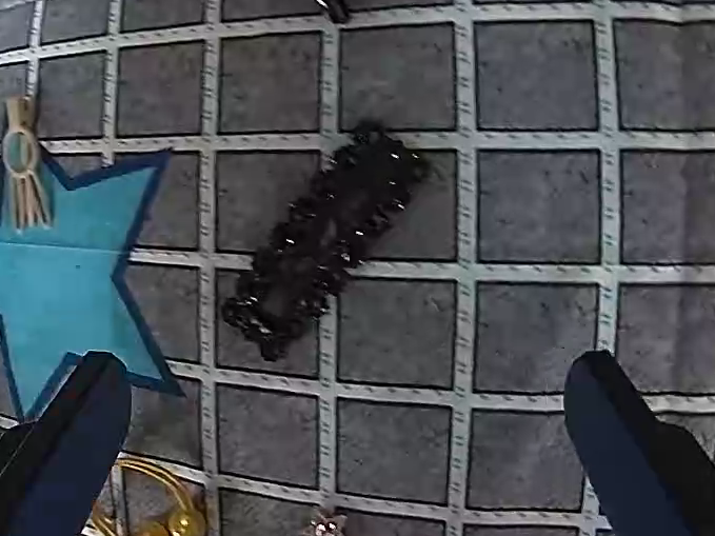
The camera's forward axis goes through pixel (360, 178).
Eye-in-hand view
<question>How many cm is the blue star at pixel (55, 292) from the camera along each axis? The axes are x right, y down, z forward; give signed x, y, z.</question>
<answer>-11.2, 3.9, 23.2</answer>
<question>Tell me the coordinates of the black beaded hair clip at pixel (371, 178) in the camera's frame of reference, where the axes are x right, y down, z forward, in cm.</question>
<answer>0.8, -0.4, 19.4</answer>
